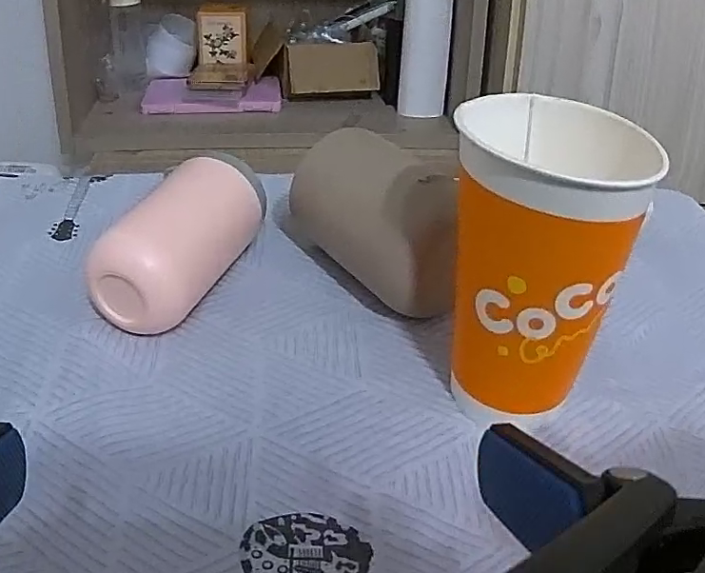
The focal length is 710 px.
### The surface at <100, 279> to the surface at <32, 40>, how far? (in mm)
Straight line: 877 mm.

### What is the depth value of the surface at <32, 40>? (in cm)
It's roughly 101.9 cm from the lens.

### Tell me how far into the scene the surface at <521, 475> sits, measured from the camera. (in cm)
Looks like 12.6 cm.

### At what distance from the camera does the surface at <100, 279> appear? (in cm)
Estimated at 33.8 cm.

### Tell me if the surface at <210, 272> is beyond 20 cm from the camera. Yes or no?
yes

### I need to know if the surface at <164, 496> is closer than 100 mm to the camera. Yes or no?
no

